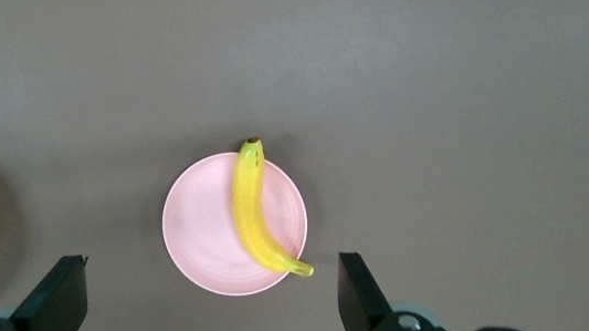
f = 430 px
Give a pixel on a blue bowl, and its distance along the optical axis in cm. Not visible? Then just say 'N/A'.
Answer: N/A
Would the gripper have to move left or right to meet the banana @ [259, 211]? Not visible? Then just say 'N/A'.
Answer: right
